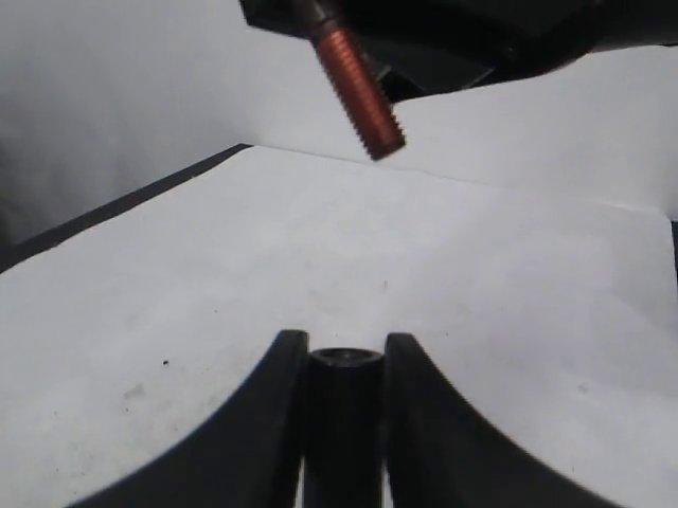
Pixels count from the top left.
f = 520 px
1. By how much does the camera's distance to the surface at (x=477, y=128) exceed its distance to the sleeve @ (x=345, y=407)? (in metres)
It's 0.573 m farther away.
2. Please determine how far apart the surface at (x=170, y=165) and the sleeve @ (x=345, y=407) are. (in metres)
~0.971 m
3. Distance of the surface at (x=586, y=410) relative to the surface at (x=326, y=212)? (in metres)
Somewhere around 0.360 m.
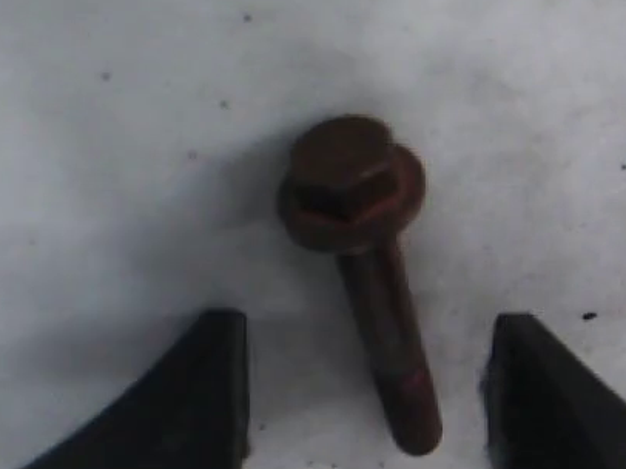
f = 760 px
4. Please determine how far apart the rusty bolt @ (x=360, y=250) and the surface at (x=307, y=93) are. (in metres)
~0.022 m
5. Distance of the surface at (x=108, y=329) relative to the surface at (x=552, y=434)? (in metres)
Somewhere around 0.063 m.
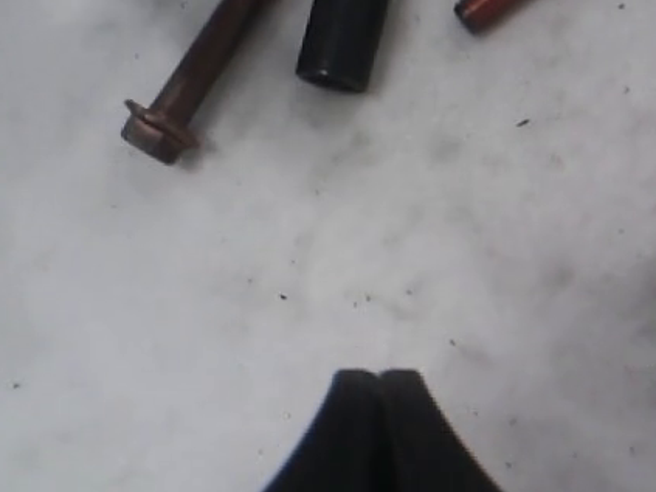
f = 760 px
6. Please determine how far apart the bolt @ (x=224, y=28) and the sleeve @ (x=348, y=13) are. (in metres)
~0.034 m
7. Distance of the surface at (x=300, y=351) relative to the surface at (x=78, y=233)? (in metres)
Somewhere around 0.067 m.
